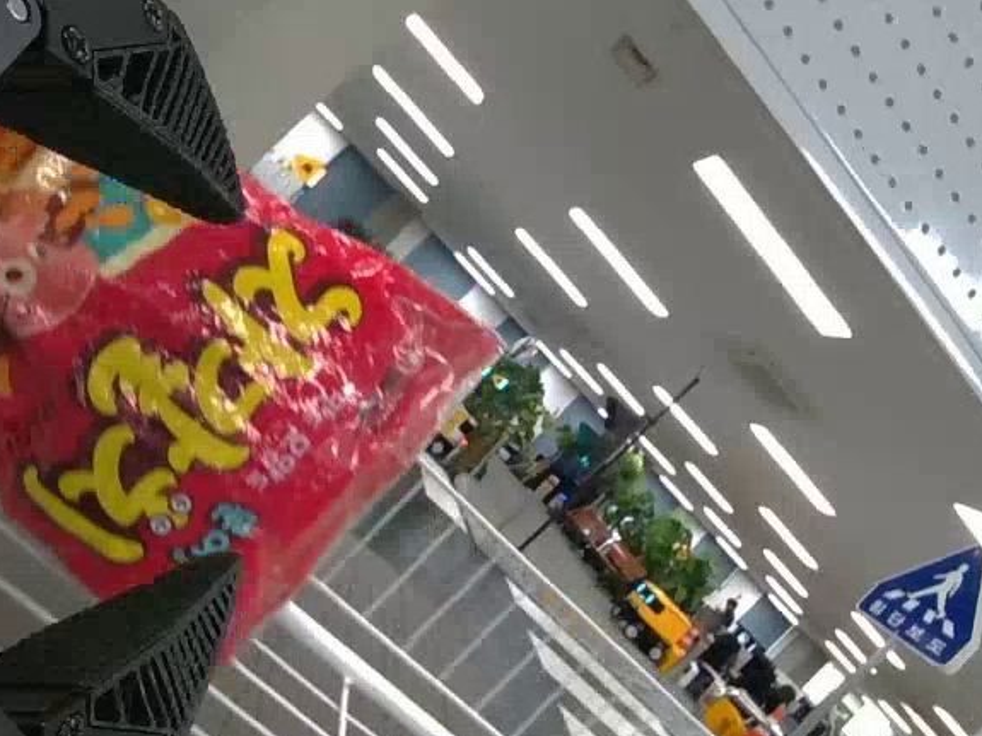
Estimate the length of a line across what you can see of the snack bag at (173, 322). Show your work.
True size ~ 13.9 cm
Edge pixels: (23, 525), (267, 195)
Size in pixels = sqrt((267 - 23)**2 + (525 - 195)**2) = 410 px
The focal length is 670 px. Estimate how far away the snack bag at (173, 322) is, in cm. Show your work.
Depth = focal length * true size / size in pixels = 670 * 13.9 / 410 = 22.7 cm
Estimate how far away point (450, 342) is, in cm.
26.9
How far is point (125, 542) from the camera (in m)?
0.220
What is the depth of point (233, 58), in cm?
125.8
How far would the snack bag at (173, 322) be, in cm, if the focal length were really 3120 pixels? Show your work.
Depth = focal length * true size / size in pixels = 3120 * 13.9 / 410 = 105.8 cm
